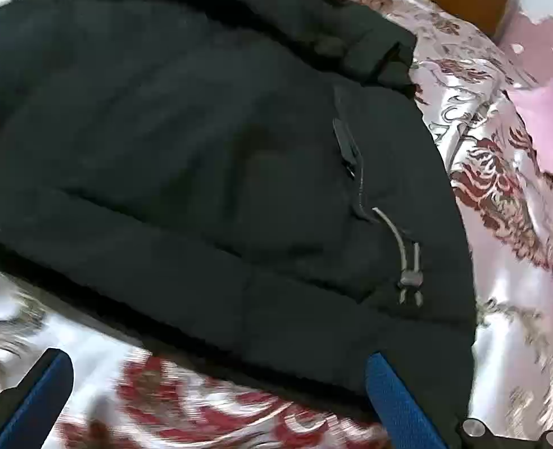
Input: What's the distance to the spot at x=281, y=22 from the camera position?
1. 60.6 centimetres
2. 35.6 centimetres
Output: 2
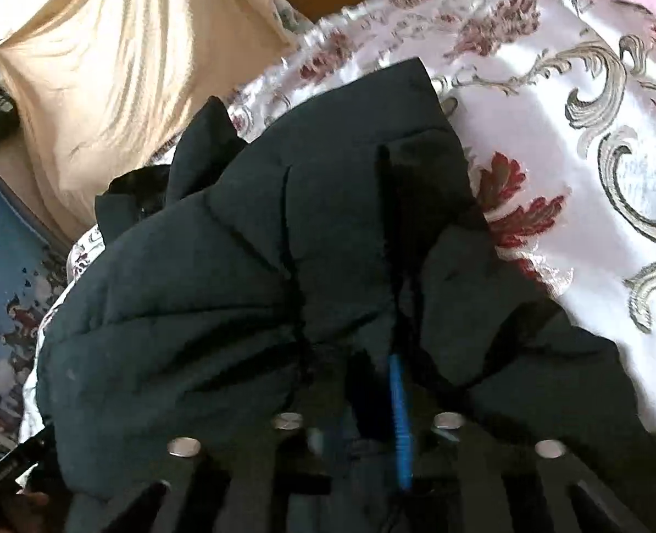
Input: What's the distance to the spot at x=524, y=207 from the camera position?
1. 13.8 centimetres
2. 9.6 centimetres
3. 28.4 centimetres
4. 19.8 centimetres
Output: 1
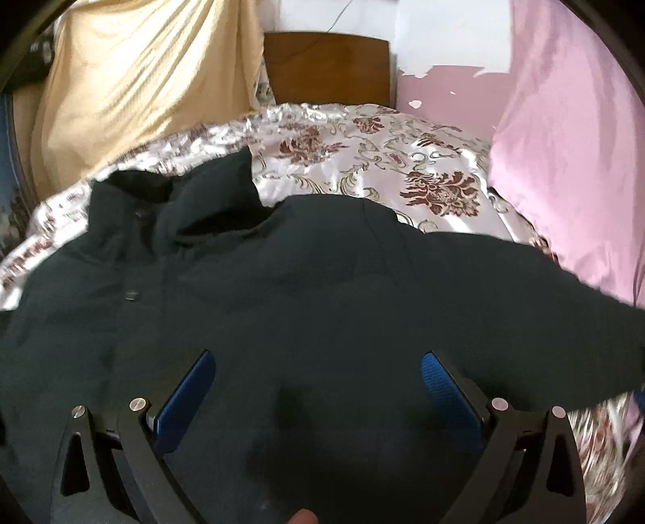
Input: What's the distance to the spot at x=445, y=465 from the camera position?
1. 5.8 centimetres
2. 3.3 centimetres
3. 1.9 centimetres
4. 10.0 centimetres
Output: 4
